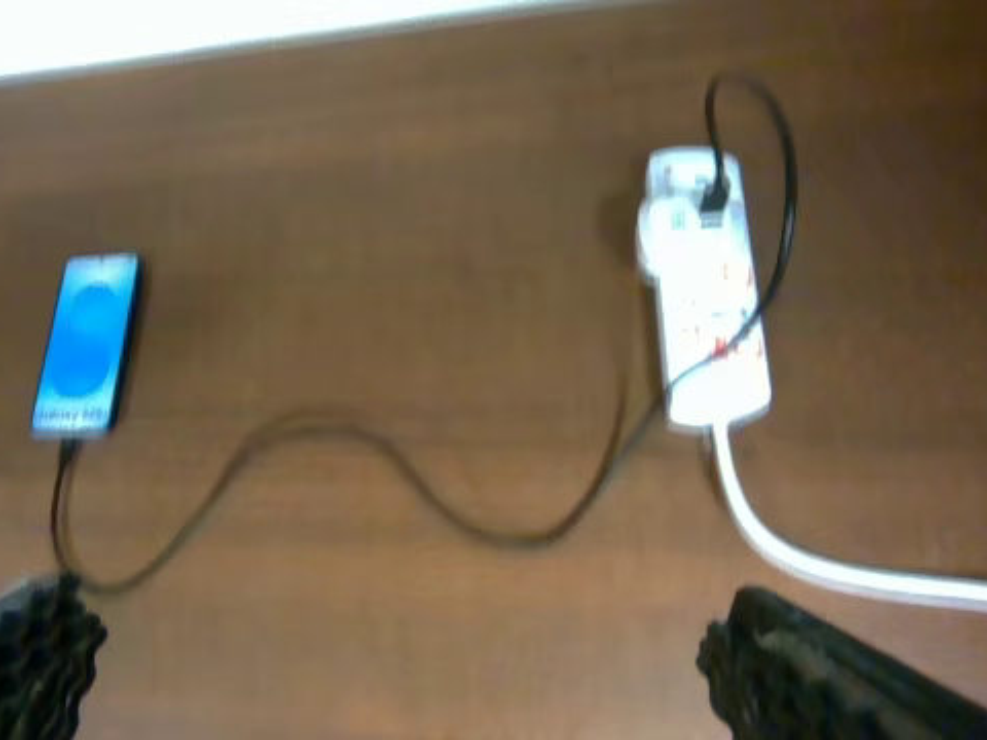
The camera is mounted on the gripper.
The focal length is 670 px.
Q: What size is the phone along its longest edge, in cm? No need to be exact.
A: 16 centimetres
